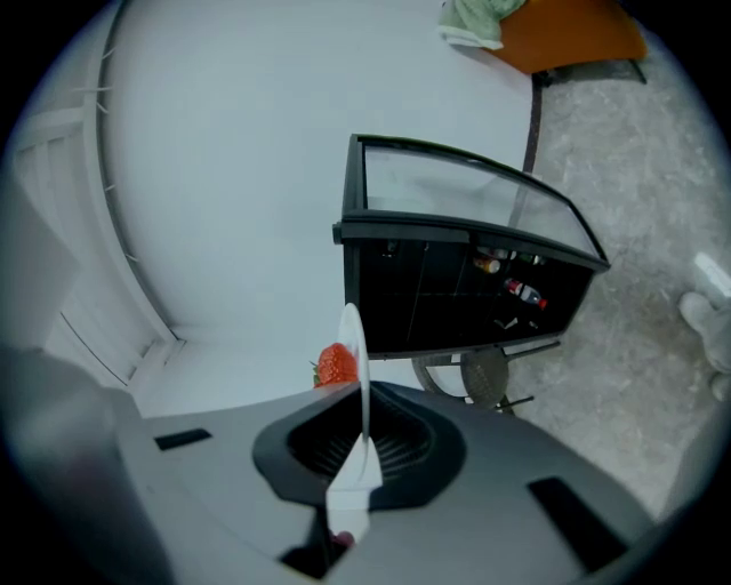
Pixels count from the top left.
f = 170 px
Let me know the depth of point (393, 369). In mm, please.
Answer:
1047mm.
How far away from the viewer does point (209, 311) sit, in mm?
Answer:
1022mm.
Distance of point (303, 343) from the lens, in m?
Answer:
1.216m.
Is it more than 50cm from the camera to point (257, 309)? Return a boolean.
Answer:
True
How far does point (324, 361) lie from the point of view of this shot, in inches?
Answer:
5.3in.
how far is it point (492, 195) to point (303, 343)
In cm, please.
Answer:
134.2cm.
